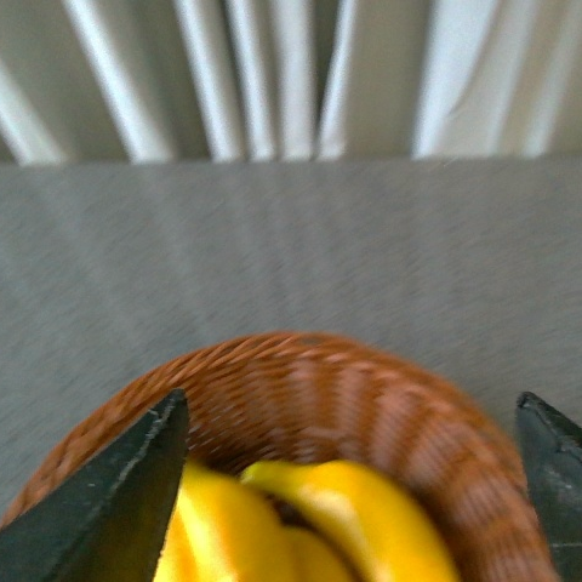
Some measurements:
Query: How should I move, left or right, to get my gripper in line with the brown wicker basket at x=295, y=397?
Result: left
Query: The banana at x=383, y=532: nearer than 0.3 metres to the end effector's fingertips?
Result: Yes
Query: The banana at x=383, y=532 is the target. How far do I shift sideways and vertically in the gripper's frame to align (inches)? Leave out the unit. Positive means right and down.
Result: (0.9, 5.1)
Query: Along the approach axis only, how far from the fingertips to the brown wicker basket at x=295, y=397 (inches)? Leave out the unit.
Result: 5.2
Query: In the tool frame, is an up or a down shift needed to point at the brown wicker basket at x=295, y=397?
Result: down
